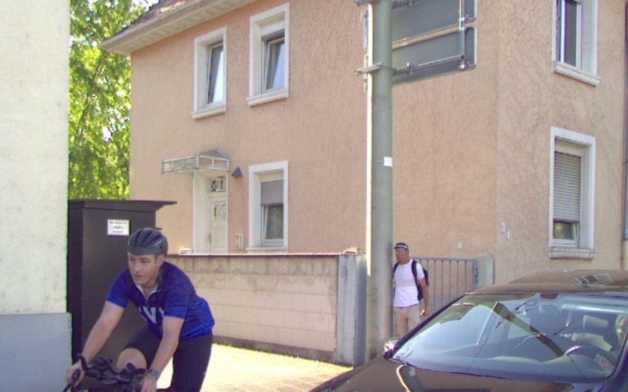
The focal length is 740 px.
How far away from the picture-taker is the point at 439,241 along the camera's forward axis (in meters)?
13.2

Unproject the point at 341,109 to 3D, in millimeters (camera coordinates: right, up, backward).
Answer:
(532, 1629, -15063)

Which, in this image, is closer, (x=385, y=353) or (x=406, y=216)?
(x=385, y=353)

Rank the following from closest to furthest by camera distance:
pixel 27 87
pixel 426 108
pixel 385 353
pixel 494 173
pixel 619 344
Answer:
pixel 619 344, pixel 385 353, pixel 27 87, pixel 494 173, pixel 426 108

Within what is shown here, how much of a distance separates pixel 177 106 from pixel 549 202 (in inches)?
389

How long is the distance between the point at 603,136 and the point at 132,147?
39.9ft

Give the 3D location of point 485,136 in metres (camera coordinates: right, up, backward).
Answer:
(2.81, 0.93, -12.70)

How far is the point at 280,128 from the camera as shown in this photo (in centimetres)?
1631

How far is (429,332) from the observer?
479 cm

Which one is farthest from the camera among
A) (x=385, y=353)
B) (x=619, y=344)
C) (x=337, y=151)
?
(x=337, y=151)

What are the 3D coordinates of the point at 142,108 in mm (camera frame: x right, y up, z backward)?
(-4764, 2342, -20493)

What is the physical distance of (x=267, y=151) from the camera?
16.6 m

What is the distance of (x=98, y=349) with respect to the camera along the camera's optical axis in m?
3.98

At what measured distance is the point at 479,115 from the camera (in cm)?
1283

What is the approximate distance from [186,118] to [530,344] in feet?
48.2

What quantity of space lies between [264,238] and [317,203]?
2.08 meters

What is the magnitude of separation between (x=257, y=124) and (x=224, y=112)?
1306mm

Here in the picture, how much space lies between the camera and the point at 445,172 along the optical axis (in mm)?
13238

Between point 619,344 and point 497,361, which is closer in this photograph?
point 619,344

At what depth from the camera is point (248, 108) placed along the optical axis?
17166 mm

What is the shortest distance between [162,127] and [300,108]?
537 cm

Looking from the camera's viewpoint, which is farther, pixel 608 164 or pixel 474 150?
pixel 608 164

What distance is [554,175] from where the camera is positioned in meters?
13.7
